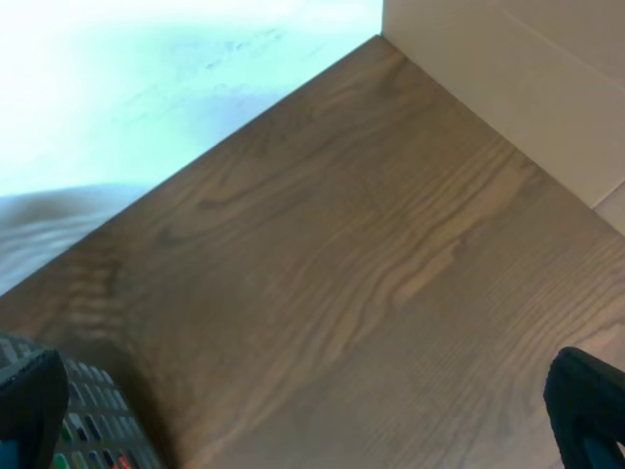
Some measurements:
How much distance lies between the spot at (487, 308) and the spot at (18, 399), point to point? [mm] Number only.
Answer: 509
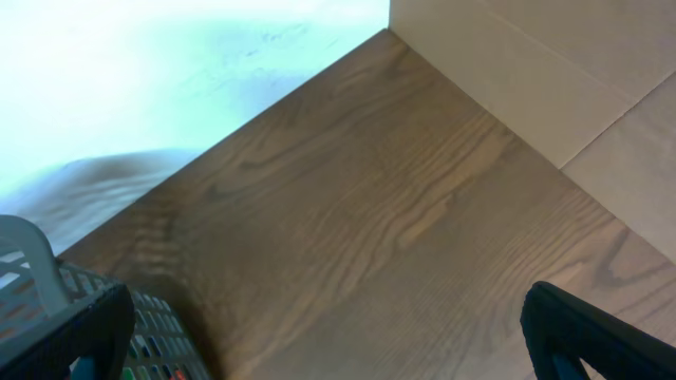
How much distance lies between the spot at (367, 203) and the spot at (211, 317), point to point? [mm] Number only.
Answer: 296
